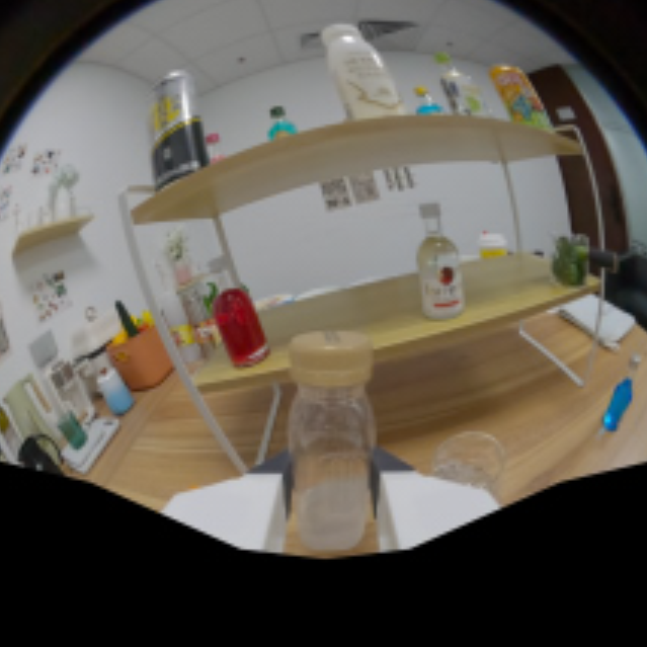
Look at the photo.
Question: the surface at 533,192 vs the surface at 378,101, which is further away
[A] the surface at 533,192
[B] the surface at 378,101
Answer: [A]

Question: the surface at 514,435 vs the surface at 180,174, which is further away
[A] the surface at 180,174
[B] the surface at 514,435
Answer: [B]

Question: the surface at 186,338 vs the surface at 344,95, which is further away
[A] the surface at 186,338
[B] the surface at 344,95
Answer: [A]

